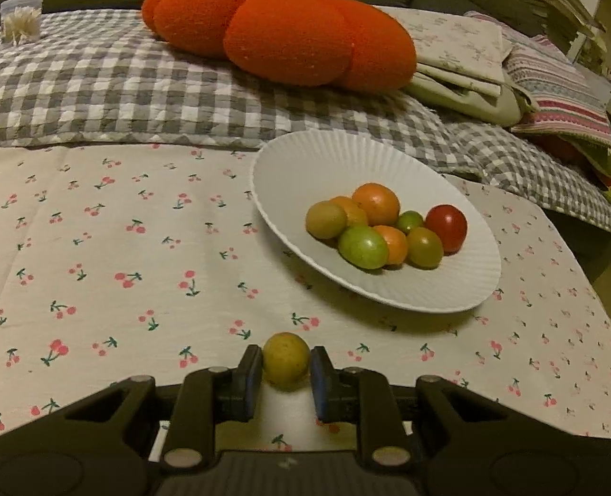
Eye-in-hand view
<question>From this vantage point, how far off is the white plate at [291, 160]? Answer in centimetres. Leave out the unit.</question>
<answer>29.4</answer>
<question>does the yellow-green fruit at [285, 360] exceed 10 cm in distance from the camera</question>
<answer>Yes</answer>
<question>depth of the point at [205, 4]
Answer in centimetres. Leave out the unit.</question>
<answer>28.5</answer>
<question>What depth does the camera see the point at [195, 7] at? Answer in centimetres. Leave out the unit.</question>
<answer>28.6</answer>
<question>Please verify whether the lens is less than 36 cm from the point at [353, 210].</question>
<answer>Yes</answer>
